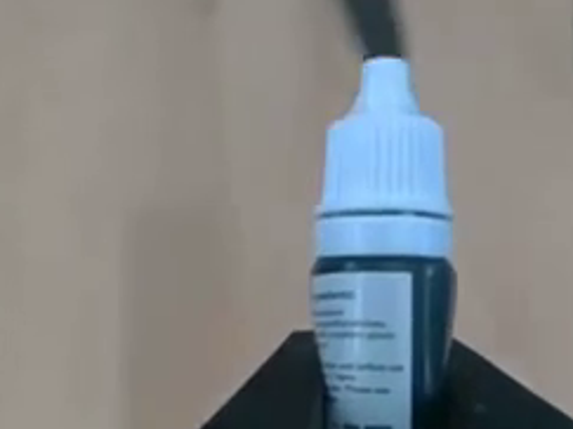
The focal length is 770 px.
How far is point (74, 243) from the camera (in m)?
0.321
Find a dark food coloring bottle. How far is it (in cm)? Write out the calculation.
Location: (383, 272)
Edge pixels: (317, 261), (449, 261)
Span in the image = 449 - 317 = 132 px
Actual span ~ 1.6 cm
Depth = focal length * actual span / span in the image = 770 * 1.6 / 132 = 9.3 cm
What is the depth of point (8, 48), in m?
0.372
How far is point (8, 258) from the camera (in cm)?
31.7
